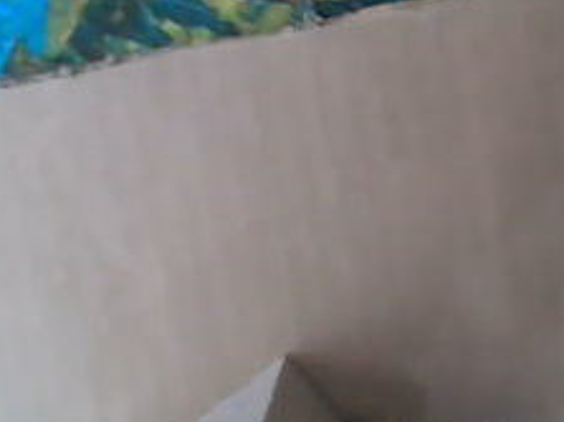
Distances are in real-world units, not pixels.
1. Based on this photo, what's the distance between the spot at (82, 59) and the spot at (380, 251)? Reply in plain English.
Around 88 millimeters.
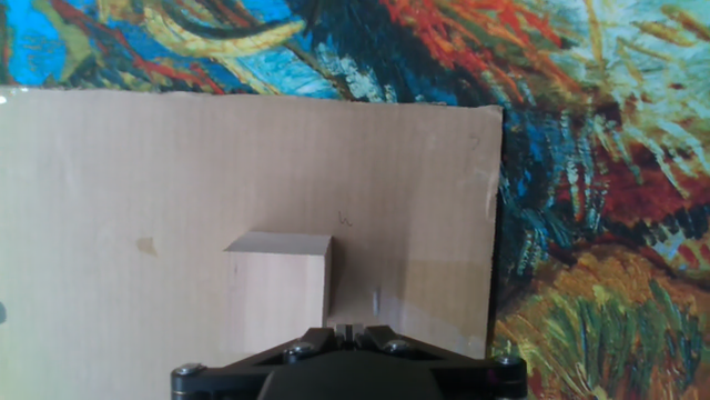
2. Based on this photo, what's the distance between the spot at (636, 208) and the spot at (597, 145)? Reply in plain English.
Around 52 millimeters.
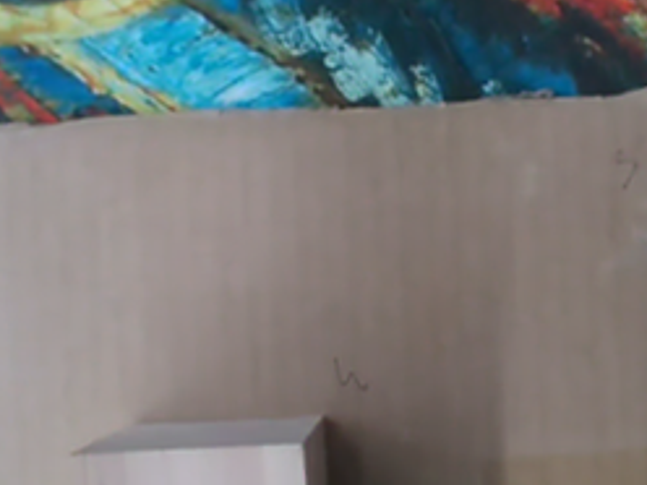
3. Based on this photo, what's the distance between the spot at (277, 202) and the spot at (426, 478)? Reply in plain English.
Around 92 millimeters.
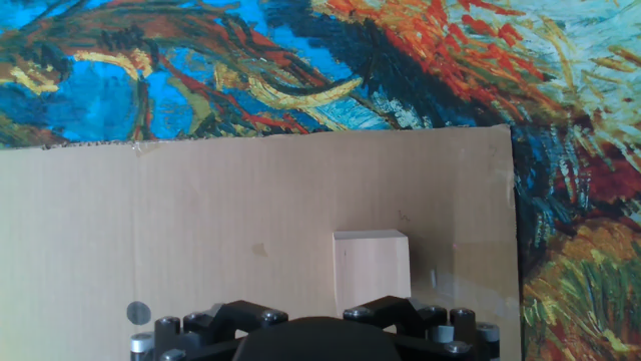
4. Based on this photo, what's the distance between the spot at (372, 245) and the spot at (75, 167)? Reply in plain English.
Around 272 millimeters.
